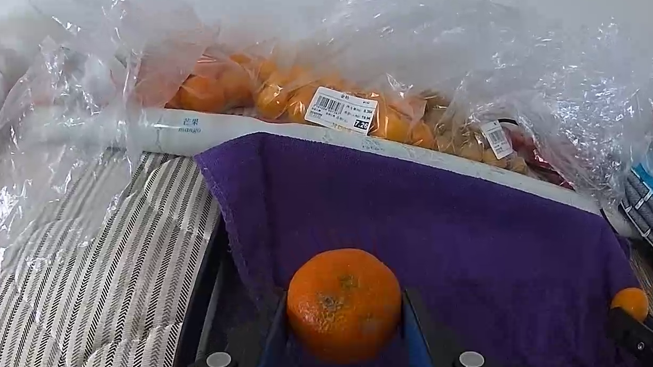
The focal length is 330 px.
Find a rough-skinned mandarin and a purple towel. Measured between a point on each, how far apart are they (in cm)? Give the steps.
Rough-skinned mandarin: at (344, 305), depth ≈ 9.9 cm
Purple towel: at (456, 228), depth ≈ 22.8 cm
Difference in the image plane ≈ 8.3 cm
Depth difference = 22.8 − 9.9 = 12.9 cm
Total distance = √(difference in the image plane² + depth difference²) = √(8.3² + 12.9²) = 15.3 cm
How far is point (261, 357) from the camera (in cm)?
7.6
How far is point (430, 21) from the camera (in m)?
0.29
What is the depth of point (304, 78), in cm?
28.6
